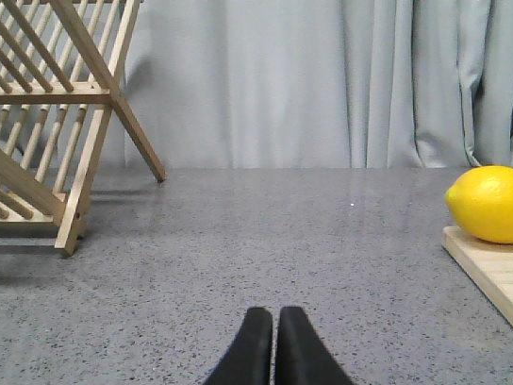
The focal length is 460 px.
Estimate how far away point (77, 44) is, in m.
0.449
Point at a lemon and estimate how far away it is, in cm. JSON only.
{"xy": [500, 203], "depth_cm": 36.7}
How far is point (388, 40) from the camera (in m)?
0.693
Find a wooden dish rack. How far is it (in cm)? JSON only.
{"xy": [50, 57], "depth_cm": 48.3}
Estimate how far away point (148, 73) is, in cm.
72.9
